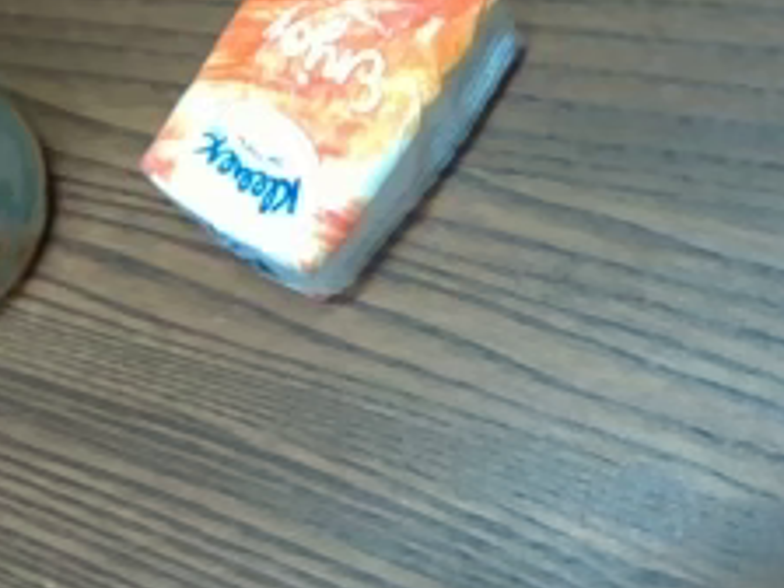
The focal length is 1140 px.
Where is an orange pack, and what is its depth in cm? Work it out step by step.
Location: (341, 89)
Edge pixels: (227, 26), (440, 168)
Apparent size = √((440 − 227)² + (168 − 26)²) = 256 px
True size ≈ 5.6 cm
Depth = focal length × true size ÷ apparent size = 1140 × 5.6 ÷ 256 = 24.9 cm
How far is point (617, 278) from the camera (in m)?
0.241
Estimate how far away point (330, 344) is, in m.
0.256
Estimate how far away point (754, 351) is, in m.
0.229
